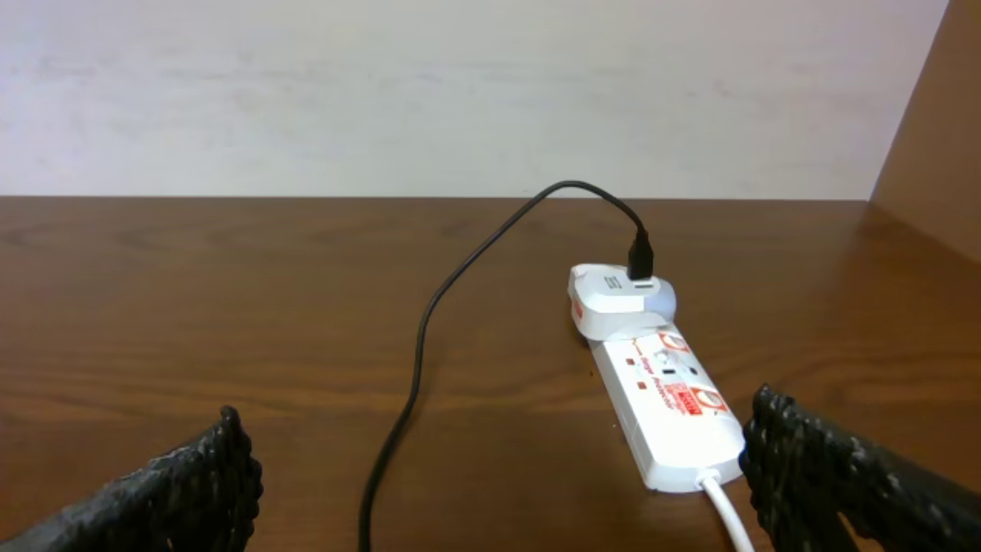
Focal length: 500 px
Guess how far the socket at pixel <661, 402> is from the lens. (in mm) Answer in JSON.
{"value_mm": 295}
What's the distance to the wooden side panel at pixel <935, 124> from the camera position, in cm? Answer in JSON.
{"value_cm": 55.5}
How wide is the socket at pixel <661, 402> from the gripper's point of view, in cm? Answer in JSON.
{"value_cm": 6.4}
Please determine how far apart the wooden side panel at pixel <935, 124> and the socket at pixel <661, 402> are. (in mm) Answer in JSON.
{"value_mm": 537}
